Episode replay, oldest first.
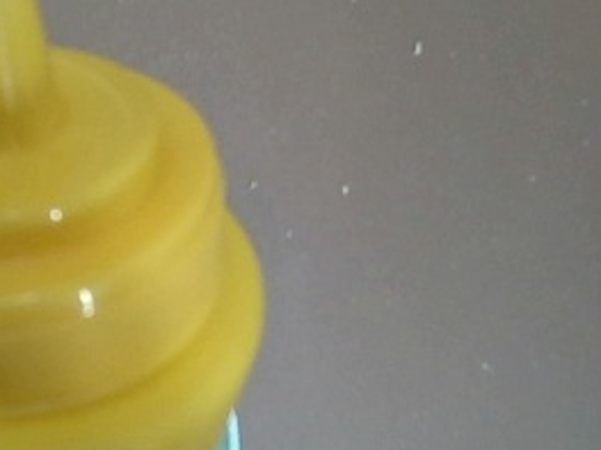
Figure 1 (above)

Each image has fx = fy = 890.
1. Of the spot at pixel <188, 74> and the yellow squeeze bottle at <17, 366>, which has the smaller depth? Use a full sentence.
Out of the spot at pixel <188, 74> and the yellow squeeze bottle at <17, 366>, closest to the camera is the yellow squeeze bottle at <17, 366>.
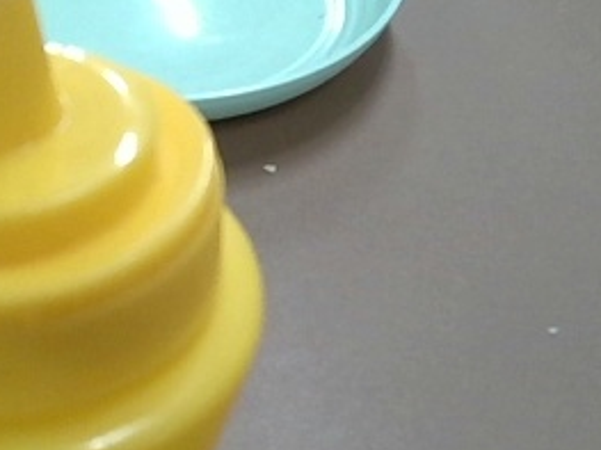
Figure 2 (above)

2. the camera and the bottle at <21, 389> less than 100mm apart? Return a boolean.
True
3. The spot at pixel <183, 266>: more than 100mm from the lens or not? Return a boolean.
False
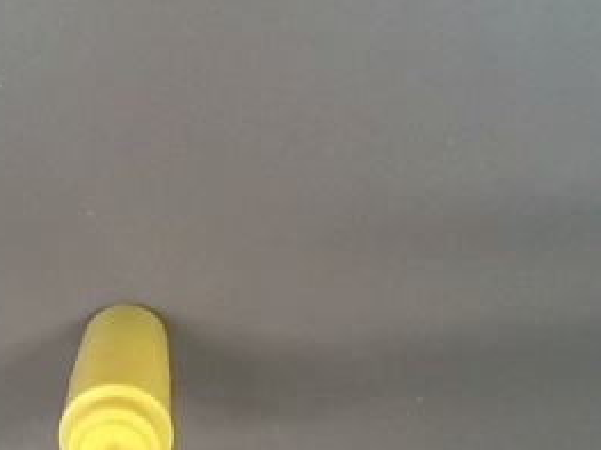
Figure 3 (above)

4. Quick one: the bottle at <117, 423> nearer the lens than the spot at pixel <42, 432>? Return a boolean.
True
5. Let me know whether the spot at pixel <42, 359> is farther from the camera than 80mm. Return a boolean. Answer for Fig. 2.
False
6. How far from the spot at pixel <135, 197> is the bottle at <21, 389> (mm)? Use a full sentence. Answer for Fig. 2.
distance from the bottle at <21, 389> to the spot at pixel <135, 197> is roughly 17mm
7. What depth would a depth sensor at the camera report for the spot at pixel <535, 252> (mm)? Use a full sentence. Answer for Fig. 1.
Measured from the camera, the spot at pixel <535, 252> is 347mm away.
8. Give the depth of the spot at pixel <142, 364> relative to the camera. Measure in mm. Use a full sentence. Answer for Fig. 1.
The depth of the spot at pixel <142, 364> is 154mm.
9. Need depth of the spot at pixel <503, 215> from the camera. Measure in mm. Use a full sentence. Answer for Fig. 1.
Relative to the camera, the spot at pixel <503, 215> sits at a depth of 328mm.
